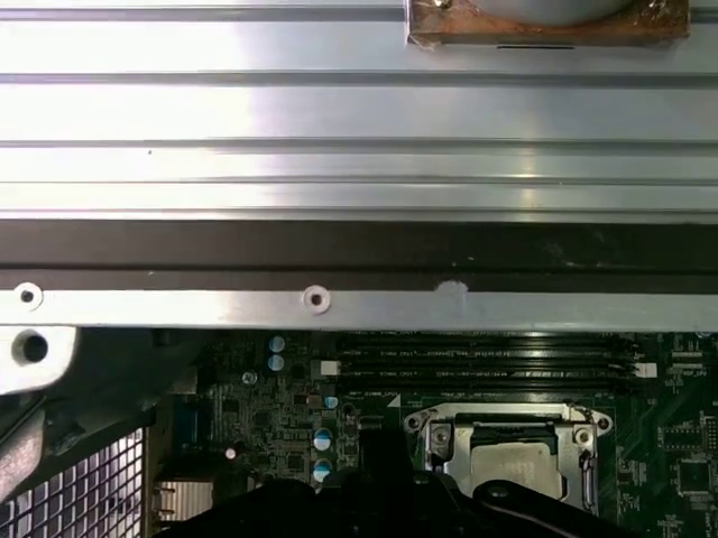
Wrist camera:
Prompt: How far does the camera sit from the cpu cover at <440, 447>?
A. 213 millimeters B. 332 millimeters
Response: A. 213 millimeters

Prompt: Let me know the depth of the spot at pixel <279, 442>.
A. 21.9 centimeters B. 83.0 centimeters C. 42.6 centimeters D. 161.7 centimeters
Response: A. 21.9 centimeters

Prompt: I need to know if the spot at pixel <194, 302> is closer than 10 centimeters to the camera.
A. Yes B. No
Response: A. Yes

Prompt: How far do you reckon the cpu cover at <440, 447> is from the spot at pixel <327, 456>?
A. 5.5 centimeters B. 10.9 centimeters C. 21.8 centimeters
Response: A. 5.5 centimeters

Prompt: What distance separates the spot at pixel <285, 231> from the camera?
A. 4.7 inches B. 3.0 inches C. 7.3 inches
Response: B. 3.0 inches

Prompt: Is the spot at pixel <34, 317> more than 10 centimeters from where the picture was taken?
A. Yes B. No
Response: B. No

